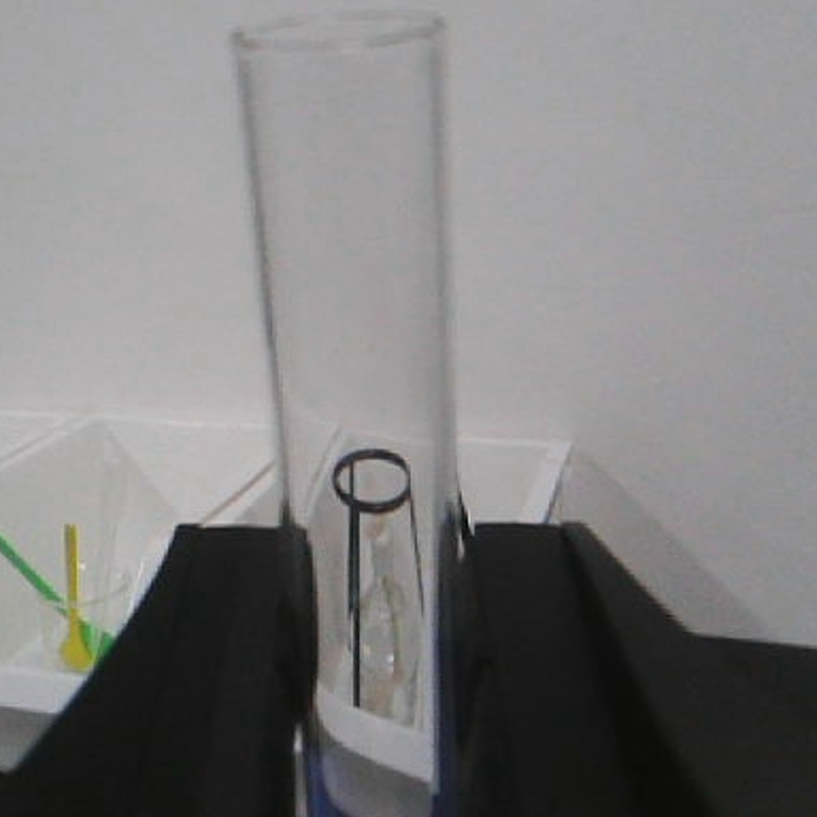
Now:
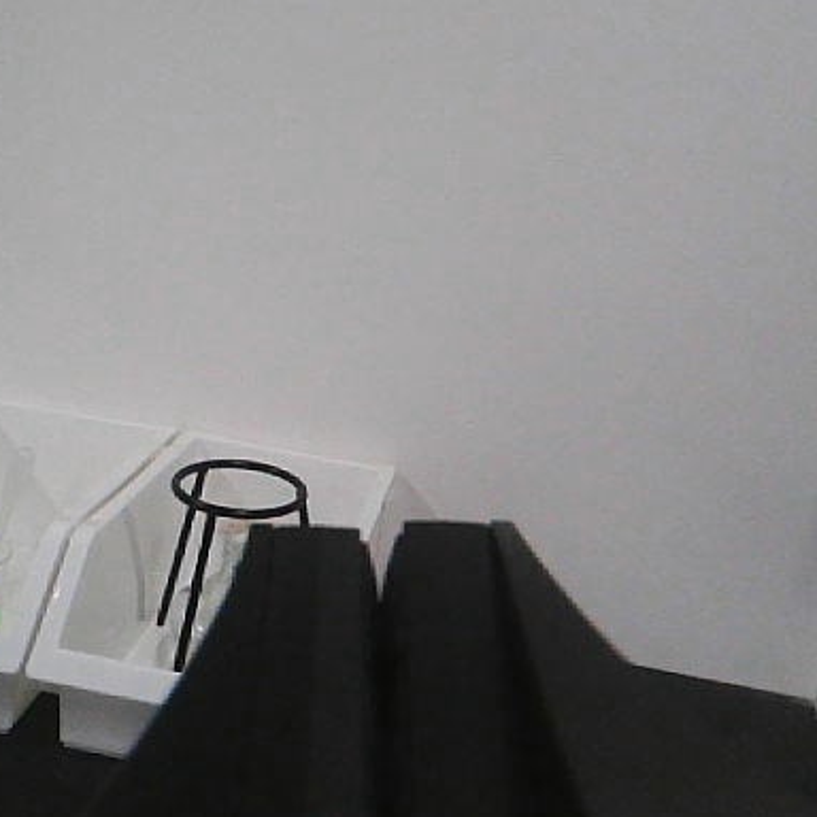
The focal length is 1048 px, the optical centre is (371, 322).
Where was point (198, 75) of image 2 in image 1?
[275, 9]
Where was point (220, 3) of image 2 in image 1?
out of view
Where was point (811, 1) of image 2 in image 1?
out of view
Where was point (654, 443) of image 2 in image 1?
out of view
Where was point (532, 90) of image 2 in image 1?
out of view
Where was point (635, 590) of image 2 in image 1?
out of view
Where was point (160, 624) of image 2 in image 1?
hidden
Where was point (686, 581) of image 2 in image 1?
out of view
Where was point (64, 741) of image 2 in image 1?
hidden
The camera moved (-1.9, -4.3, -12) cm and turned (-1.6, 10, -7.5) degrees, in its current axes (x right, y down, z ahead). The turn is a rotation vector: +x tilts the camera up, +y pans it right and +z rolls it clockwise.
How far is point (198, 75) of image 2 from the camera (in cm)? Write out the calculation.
Match in image 1: (275, 9)
Lens distortion: small
Corrected for the turn = (275, 9) rotated by (1.6, -10, 7.5) degrees = (130, -55)
Shift in y = -55 - 75 = -130 px
Pixels from centre = -55 - 322 = -377 px
Depth = (focal length × move down - pixels from centre × move ahead) / shift = (1048 × (-4.3) - (-377) × (-12)) / (-130) = (-4506.4 - 4524) / (-130) = -9030.4 / (-130) = 69.5 cm
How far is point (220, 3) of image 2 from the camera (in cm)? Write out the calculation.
Match in image 1: out of view, so can't triangulate
Estimated depth ≈ 68.6 cm
